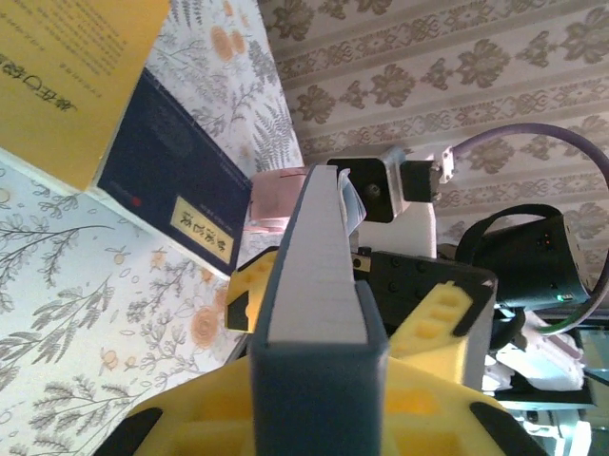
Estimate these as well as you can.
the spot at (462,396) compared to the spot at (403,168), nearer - The spot at (462,396).
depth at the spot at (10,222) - 22 centimeters.
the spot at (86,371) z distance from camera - 26 centimeters.
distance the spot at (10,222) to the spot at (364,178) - 21 centimeters.
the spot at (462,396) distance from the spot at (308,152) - 66 centimeters.
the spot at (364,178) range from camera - 21 centimeters.
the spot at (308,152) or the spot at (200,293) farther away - The spot at (308,152).
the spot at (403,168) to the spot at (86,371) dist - 25 centimeters.
